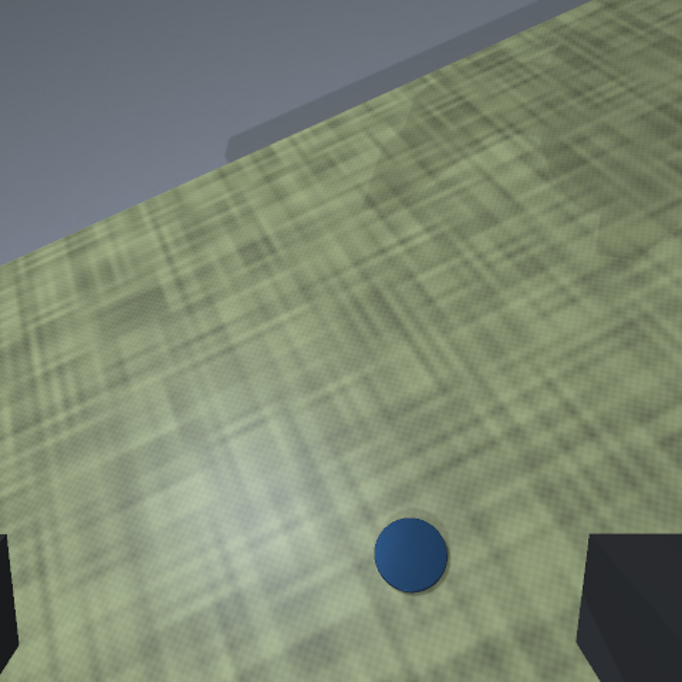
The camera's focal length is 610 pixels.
camera range to the coin ... 0.173 m
gripper lateral delta to the coin ... right: 0.031 m
fingertips to point [652, 20] along approach axis ... 0.244 m
gripper line to point [652, 20], vertical (wrist cam) ... up: 0.140 m
fingers to point [397, 584] forward along the approach axis ... 0.071 m
